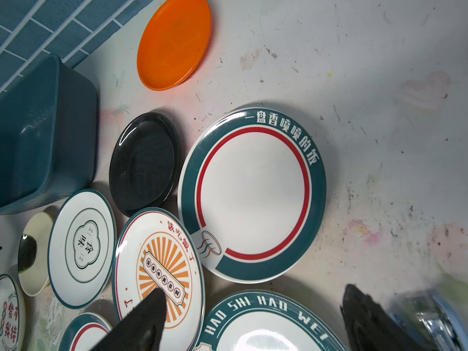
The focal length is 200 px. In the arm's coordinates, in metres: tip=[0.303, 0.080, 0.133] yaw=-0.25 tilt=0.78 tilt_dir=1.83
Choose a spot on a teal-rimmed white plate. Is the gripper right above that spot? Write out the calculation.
Teal-rimmed white plate: pixel (89, 327)
Going straight down, the gripper lands at: (297, 261)
Error right in the image: about -0.338 m
Error up in the image: about -0.116 m
Image right, in the arm's axes = (cos(yaw), sin(yaw)) = (cos(-0.25), sin(-0.25)) = (0.969, -0.247)
Image up, in the arm's axes = (-sin(yaw), cos(yaw)) = (0.247, 0.969)
Move = error right * image right + error up * image up = -0.338 * (0.969, -0.247) + (-0.116) * (0.247, 0.969) = (-0.356, -0.029) m
Goal = tip + move = (0.303, 0.080) + (-0.356, -0.029) = (-0.053, 0.051) m
Distance to move = sqrt((-0.356)^2 + (-0.029)^2) = 0.357 m
Lined up (within 0.02 m)? 0.357 >= 0.02, so no
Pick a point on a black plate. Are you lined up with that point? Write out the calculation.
Black plate: pixel (145, 156)
Going straight down, the gripper lands at: (297, 261)
Error right in the image: about -0.234 m
Error up in the image: about 0.131 m
Image right, in the arm's axes = (cos(yaw), sin(yaw)) = (cos(-0.25), sin(-0.25)) = (0.969, -0.247)
Image up, in the arm's axes = (-sin(yaw), cos(yaw)) = (0.247, 0.969)
Move = error right * image right + error up * image up = -0.234 * (0.969, -0.247) + 0.131 * (0.247, 0.969) = (-0.194, 0.185) m
Goal = tip + move = (0.303, 0.080) + (-0.194, 0.185) = (0.109, 0.265) m
Distance to move = sqrt((-0.194)^2 + 0.185^2) = 0.268 m
Lined up (within 0.02 m)? 0.268 >= 0.02, so no
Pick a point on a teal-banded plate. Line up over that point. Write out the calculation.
Teal-banded plate: pixel (253, 184)
Going straight down, the gripper lands at: (297, 261)
Error right in the image: about -0.050 m
Error up in the image: about 0.074 m
Image right, in the arm's axes = (cos(yaw), sin(yaw)) = (cos(-0.25), sin(-0.25)) = (0.969, -0.247)
Image up, in the arm's axes = (-sin(yaw), cos(yaw)) = (0.247, 0.969)
Move = error right * image right + error up * image up = -0.050 * (0.969, -0.247) + 0.074 * (0.247, 0.969) = (-0.030, 0.084) m
Goal = tip + move = (0.303, 0.080) + (-0.030, 0.084) = (0.273, 0.164) m
Distance to move = sqrt((-0.030)^2 + 0.084^2) = 0.089 m
Lined up before the move (within 0.02 m)? 0.089 >= 0.02, so no
